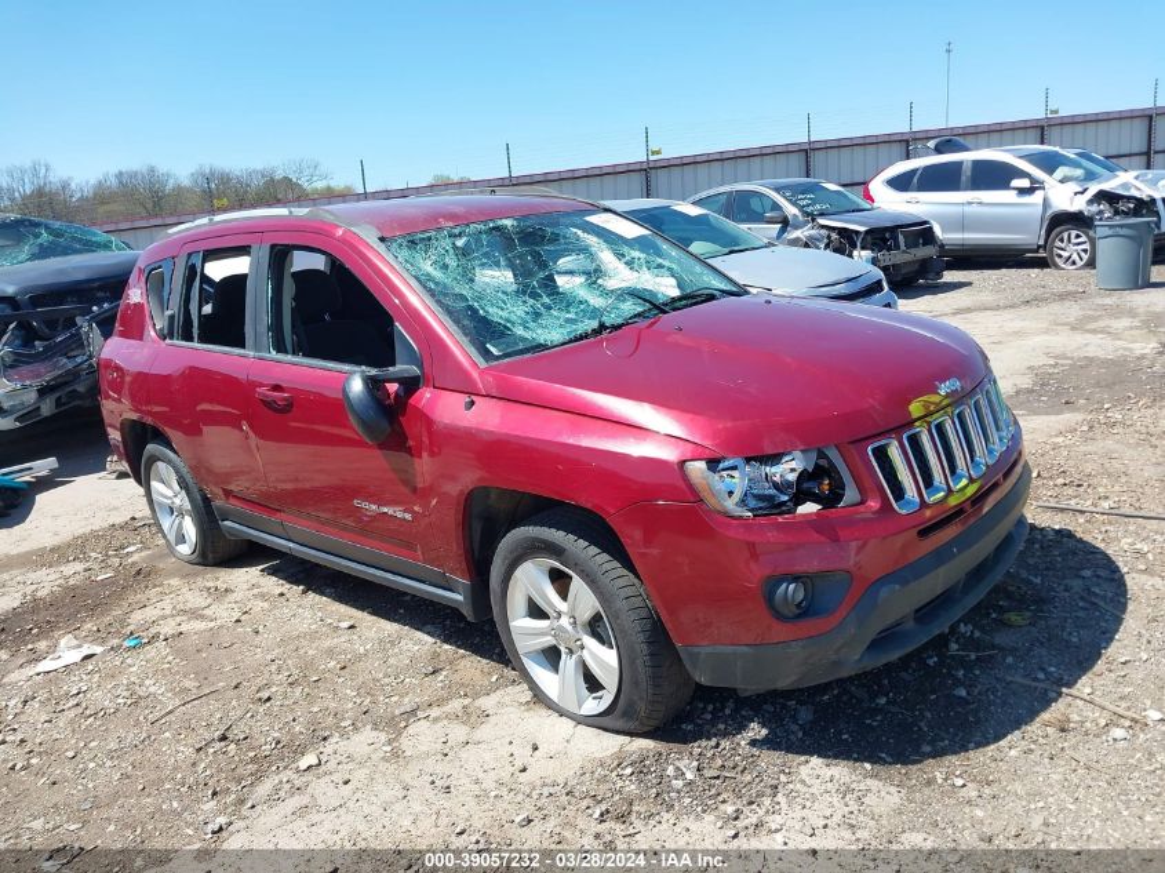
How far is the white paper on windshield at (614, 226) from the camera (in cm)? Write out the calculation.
Endpoints: (585, 219), (651, 233)
Actual span ≈ 32.9 cm
Apparent span = √((651 − 585)² + (233 − 219)²) = 67 px
Focal length ≈ 980 px
Depth = focal length × actual span / apparent span = 980 × 32.9 / 67 = 481.2 cm
